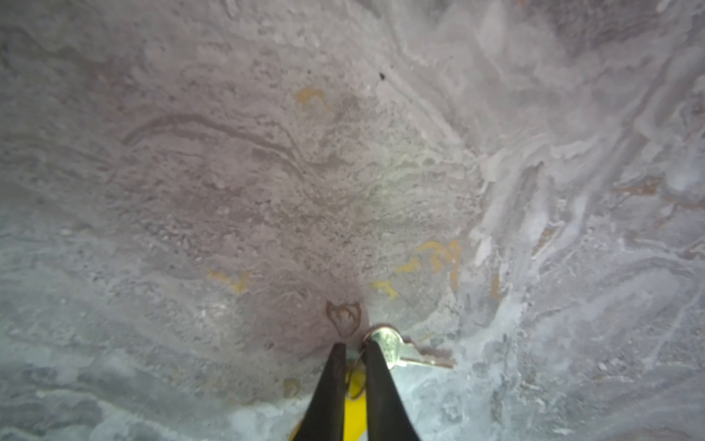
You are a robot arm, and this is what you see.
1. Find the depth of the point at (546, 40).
roughly 3.5 inches
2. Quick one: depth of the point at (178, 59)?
roughly 2.8 inches
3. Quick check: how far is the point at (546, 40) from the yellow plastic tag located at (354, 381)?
roughly 5.5 inches
